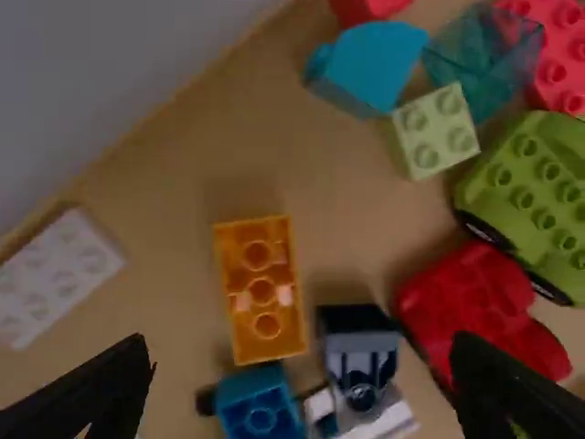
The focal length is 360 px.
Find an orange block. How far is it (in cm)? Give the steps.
Pixel: (262, 288)
Endpoints: (225, 295), (298, 282)
Apparent span = √((298 - 225)² + (295 - 282)²) = 74 px
True span ≈ 3.1 cm
Depth = focal length × true span / apparent span = 360 × 3.1 / 74 = 15.1 cm
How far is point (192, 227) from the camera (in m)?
0.162
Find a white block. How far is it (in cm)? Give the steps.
Pixel: (55, 275)
Endpoints: (21, 249), (70, 309)
Apparent span = √((70 - 21)² + (309 - 249)²) = 77 px
True span ≈ 3.3 cm
Depth = focal length × true span / apparent span = 360 × 3.3 / 77 = 15.4 cm
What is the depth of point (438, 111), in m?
0.148
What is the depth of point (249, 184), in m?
0.161
